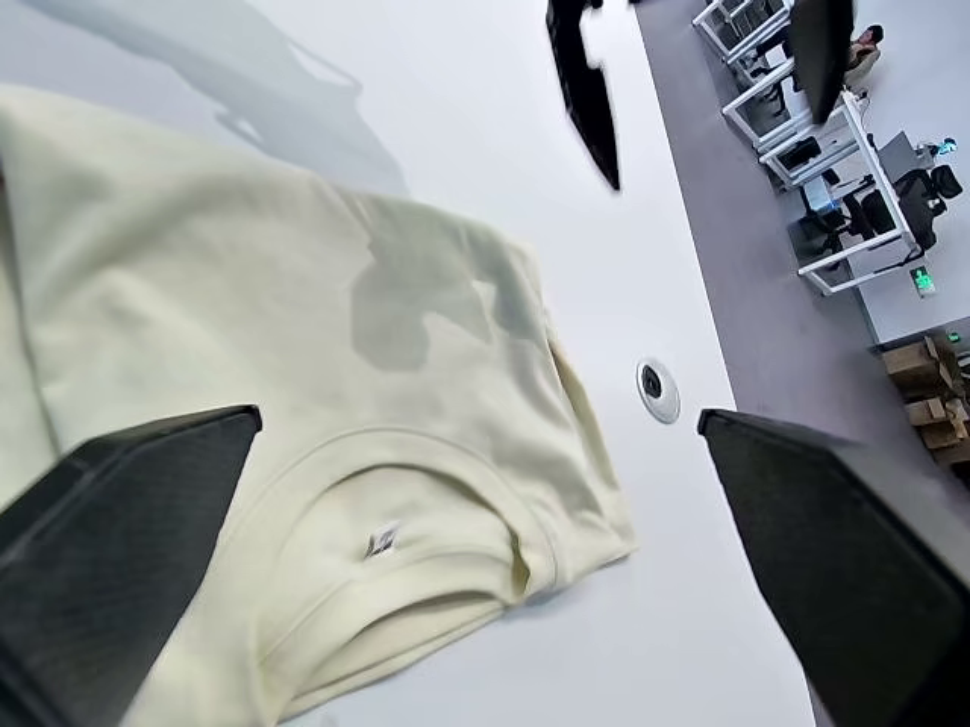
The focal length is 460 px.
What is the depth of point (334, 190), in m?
0.24
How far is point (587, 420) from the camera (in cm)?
31.3
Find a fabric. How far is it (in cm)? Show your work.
Pixel: (429, 483)
Edges: (55, 428), (540, 301)
Apparent span = sqrt((540 - 55)^2 + (428 - 301)^2) = 501 px
Actual span ≈ 25.6 cm
Distance = focal length * actual span / apparent span = 460 * 25.6 / 501 = 23.5 cm
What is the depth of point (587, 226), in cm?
40.4
